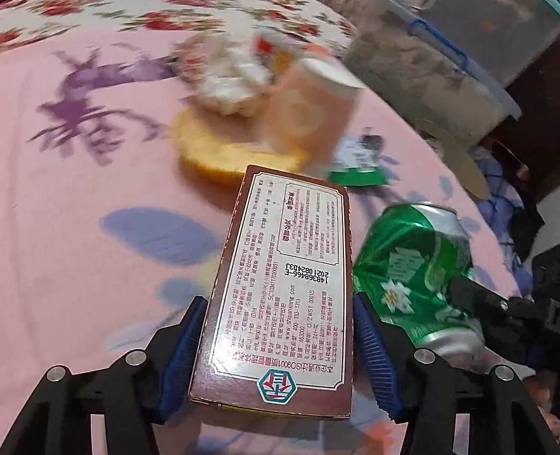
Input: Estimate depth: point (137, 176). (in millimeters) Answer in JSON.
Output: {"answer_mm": 175}
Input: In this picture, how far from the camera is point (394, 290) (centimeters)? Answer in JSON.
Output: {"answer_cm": 15.9}
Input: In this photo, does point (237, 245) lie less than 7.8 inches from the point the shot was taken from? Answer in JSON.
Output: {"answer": true}
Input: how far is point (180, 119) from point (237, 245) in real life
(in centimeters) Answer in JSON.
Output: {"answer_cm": 11.2}
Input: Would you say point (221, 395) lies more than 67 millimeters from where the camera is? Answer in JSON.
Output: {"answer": true}
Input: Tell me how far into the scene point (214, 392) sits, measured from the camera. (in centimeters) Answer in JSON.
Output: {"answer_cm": 8.5}
